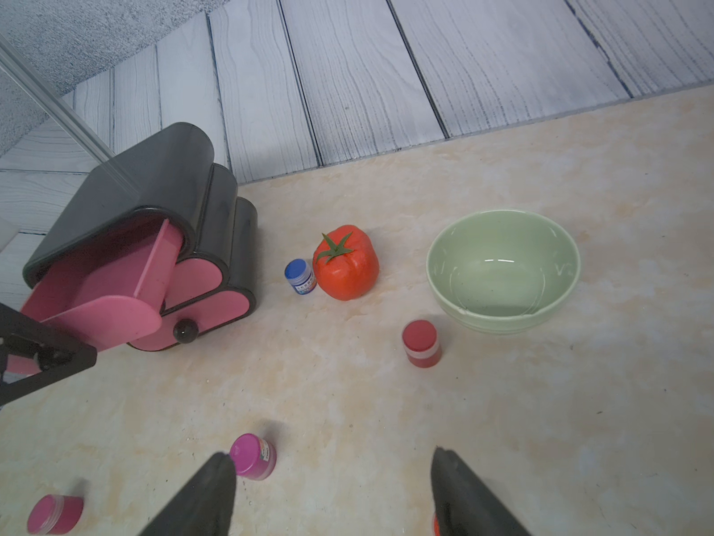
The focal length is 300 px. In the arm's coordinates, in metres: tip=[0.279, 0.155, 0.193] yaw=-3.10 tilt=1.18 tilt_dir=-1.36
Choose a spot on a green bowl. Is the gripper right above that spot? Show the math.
Green bowl: pixel (505, 259)
Where the gripper would land: (423, 509)
Offset right in the picture ≈ 0.114 m
Offset up in the picture ≈ 0.182 m
Picture right, in the arm's axes = (cos(yaw), sin(yaw)) = (cos(-3.10), sin(-3.10)) = (-0.999, -0.042)
Picture up, in the arm's axes = (-sin(yaw), cos(yaw)) = (0.042, -0.999)
Move = offset right × picture right + offset up × picture up = 0.114 × (-0.999, -0.042) + 0.182 × (0.042, -0.999) = (-0.106, -0.187) m
New position = tip + move = (0.279, 0.155) + (-0.106, -0.187) = (0.173, -0.032) m
Distance to move = √((-0.106)² + (-0.187)²) = 0.215 m
Lined up (within 0.02 m)? 0.215 ≥ 0.02, so no
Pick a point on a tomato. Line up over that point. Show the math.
Tomato: pixel (344, 255)
Where the gripper would land: (423, 509)
Offset right in the picture ≈ -0.038 m
Offset up in the picture ≈ 0.203 m
Picture right, in the arm's axes = (cos(yaw), sin(yaw)) = (cos(-3.10), sin(-3.10)) = (-0.999, -0.042)
Picture up, in the arm's axes = (-sin(yaw), cos(yaw)) = (0.042, -0.999)
Move = offset right × picture right + offset up × picture up = -0.038 × (-0.999, -0.042) + 0.203 × (0.042, -0.999) = (0.046, -0.201) m
New position = tip + move = (0.279, 0.155) + (0.046, -0.201) = (0.325, -0.046) m
Distance to move = √(0.046² + (-0.201)²) = 0.206 m
Lined up before moving (within 0.02 m)? 0.206 ≥ 0.02, so no
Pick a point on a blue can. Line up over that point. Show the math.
Blue can: pixel (300, 272)
Where the gripper would land: (423, 509)
Offset right in the picture ≈ -0.109 m
Offset up in the picture ≈ 0.228 m
Picture right, in the arm's axes = (cos(yaw), sin(yaw)) = (cos(-3.10), sin(-3.10)) = (-0.999, -0.042)
Picture up, in the arm's axes = (-sin(yaw), cos(yaw)) = (0.042, -0.999)
Move = offset right × picture right + offset up × picture up = -0.109 × (-0.999, -0.042) + 0.228 × (0.042, -0.999) = (0.118, -0.223) m
New position = tip + move = (0.279, 0.155) + (0.118, -0.223) = (0.397, -0.068) m
Distance to move = √(0.118² + (-0.223)²) = 0.252 m
Lined up before moving (within 0.02 m)? 0.252 ≥ 0.02, so no
